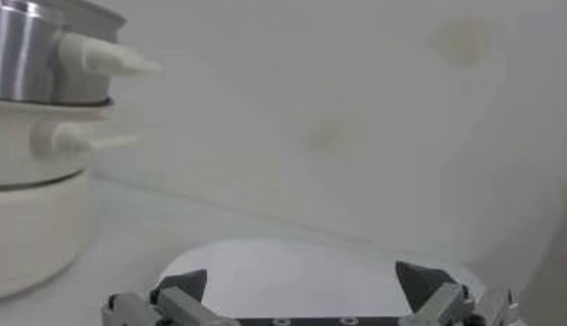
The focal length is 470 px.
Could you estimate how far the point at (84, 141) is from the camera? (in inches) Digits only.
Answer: 12.5
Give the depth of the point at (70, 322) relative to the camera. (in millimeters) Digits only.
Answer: 336
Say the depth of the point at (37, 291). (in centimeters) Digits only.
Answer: 36.5
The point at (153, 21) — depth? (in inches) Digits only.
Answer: 26.5
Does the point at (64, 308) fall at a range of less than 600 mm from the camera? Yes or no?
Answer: yes
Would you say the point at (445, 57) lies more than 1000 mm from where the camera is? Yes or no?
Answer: no
